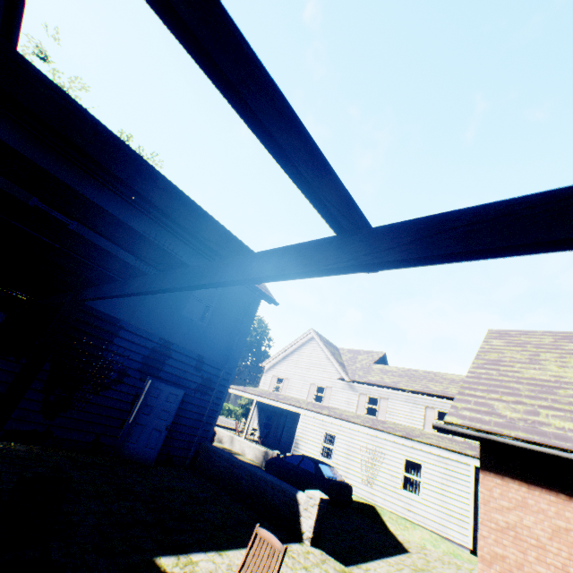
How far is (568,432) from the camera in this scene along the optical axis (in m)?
5.14

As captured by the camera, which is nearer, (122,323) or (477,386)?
(477,386)

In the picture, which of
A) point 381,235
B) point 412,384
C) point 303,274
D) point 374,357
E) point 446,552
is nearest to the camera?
point 381,235

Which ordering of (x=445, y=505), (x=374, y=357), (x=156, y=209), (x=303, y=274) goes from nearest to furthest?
(x=303, y=274)
(x=156, y=209)
(x=445, y=505)
(x=374, y=357)

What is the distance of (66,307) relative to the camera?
3.63 m

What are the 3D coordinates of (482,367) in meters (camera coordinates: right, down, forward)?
(5.56, 2.30, 8.15)

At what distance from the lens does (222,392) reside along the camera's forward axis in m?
11.1

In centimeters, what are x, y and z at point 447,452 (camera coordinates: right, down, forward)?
(781, 807, 1392)

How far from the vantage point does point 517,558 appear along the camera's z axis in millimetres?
4715

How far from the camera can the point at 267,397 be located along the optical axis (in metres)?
22.7

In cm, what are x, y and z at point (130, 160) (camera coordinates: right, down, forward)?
(-71, -57, 131)

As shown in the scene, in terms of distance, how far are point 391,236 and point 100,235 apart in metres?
1.87

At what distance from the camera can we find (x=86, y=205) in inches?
72.9

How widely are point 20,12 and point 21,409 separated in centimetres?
798

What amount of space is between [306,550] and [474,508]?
11.0 meters

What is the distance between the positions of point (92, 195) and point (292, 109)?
9449 millimetres

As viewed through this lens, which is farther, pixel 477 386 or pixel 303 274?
pixel 477 386

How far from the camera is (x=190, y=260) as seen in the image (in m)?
10.4

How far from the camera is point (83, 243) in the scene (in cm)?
250

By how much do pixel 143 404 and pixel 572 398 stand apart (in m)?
10.9

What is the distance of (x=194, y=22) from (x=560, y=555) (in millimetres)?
7600

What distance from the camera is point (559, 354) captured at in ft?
26.8

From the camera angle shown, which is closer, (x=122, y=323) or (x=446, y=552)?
(x=122, y=323)
